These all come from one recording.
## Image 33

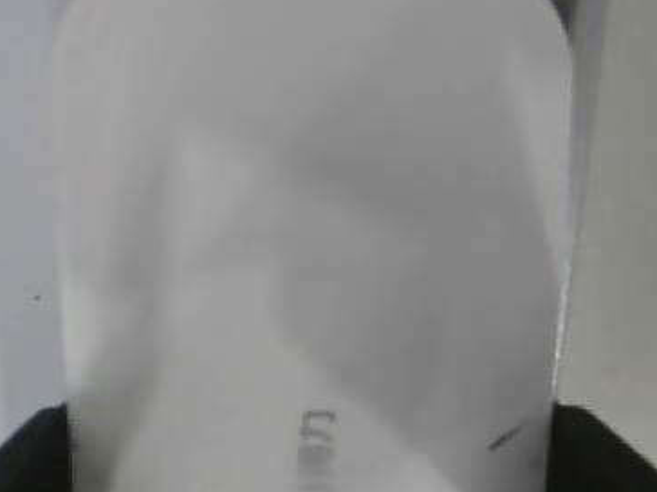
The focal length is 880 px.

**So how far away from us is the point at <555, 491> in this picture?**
approximately 10.6 cm

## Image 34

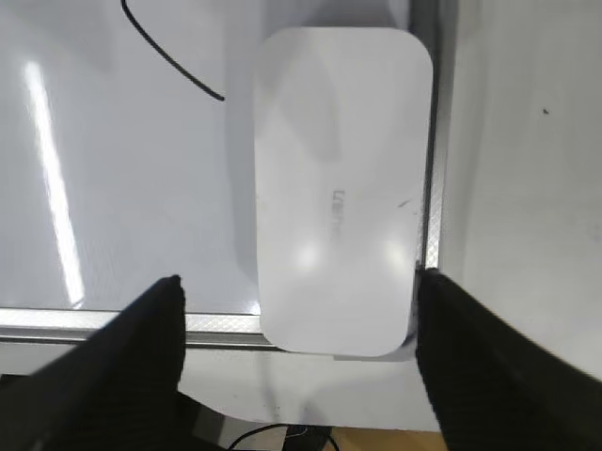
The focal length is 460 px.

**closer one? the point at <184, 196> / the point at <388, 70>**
the point at <388, 70>

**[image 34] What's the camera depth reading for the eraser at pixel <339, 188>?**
approximately 16.6 cm

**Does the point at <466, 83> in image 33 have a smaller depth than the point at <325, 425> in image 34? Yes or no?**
yes

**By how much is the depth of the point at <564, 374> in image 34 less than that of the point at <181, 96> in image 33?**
2.6 cm

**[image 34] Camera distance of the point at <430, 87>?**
approximately 15.8 cm

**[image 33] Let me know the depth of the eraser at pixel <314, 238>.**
approximately 10.3 cm

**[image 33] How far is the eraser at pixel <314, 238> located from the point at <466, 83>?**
approximately 2.5 cm

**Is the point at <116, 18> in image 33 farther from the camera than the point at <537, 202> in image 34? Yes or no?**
no

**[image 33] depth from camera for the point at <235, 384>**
approximately 10.6 cm

